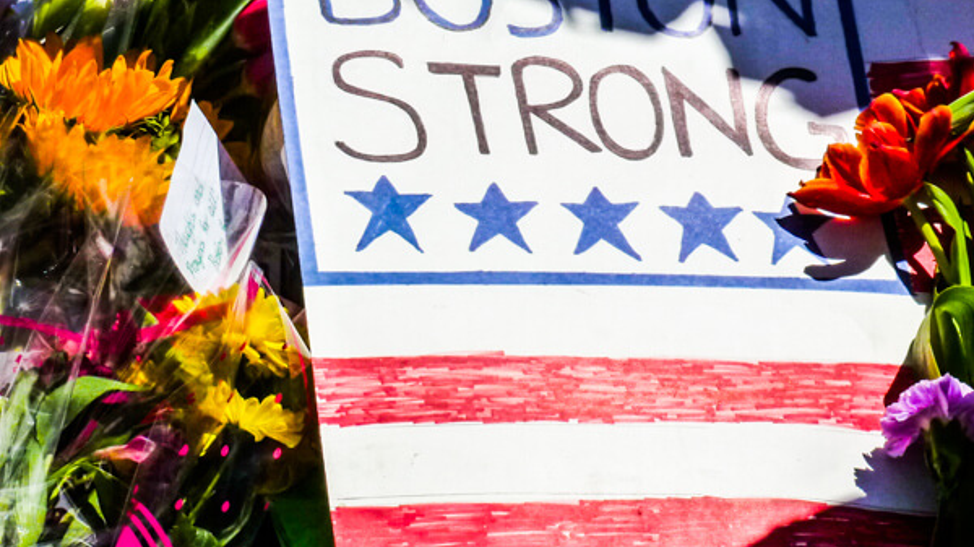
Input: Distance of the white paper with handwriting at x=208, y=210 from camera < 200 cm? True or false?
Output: true
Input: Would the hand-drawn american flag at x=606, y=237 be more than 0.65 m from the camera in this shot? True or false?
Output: true
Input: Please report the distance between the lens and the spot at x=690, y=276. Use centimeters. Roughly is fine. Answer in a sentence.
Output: The estimated depth of the spot at x=690, y=276 from the camera is 154 cm.
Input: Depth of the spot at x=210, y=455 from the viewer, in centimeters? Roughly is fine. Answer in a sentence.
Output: The camera sees the spot at x=210, y=455 at a depth of 145 cm.
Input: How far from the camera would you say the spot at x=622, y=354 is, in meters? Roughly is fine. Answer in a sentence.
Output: From where the picture was taken, the spot at x=622, y=354 is about 1.50 m away.
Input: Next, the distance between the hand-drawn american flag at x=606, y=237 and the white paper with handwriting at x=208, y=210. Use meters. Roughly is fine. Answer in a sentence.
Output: distance from the hand-drawn american flag at x=606, y=237 to the white paper with handwriting at x=208, y=210 is roughly 0.32 m
